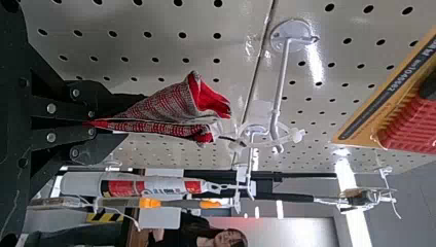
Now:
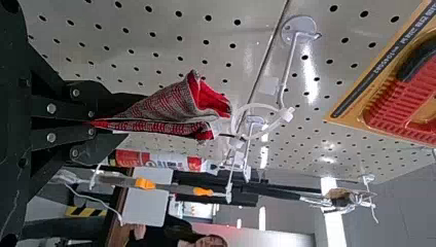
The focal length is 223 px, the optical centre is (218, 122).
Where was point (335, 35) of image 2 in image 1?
[335, 36]
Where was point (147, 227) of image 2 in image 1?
[165, 230]
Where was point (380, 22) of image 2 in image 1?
[390, 15]
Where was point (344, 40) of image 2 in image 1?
[347, 41]
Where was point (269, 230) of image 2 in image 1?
[288, 217]
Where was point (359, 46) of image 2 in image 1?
[365, 46]
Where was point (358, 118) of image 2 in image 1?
[371, 137]
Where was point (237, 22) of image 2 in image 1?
[216, 35]
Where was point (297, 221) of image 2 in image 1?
[315, 206]
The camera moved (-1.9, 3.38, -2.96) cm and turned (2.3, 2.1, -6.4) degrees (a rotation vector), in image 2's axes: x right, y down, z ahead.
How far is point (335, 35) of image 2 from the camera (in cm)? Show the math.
Same point in image 1: (335, 36)
Lens distortion: small
With the camera's turn undone = (335, 36) rotated by (-2.3, -2.1, 6.4) degrees = (331, 60)
Shift in y = 60 - 35 = 25 px
Pixels from centre = 60 - 122 = -62 px
Depth = (focal length * move down - pixels from centre * move ahead) / shift = (223 * 3.38 - (-62) * (-2.96)) / 25 = (753.74 - 183.52) / 25 = 570.22 / 25 = 22.8 cm
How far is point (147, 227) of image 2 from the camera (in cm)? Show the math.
Same point in image 1: (165, 230)
Lens distortion: small
With the camera's turn undone = (165, 230) rotated by (-2.3, -2.1, 6.4) degrees = (142, 235)
Shift in y = 235 - 227 = 8 px, too small to triangulate
Depth by eye ≈ 158.4 cm
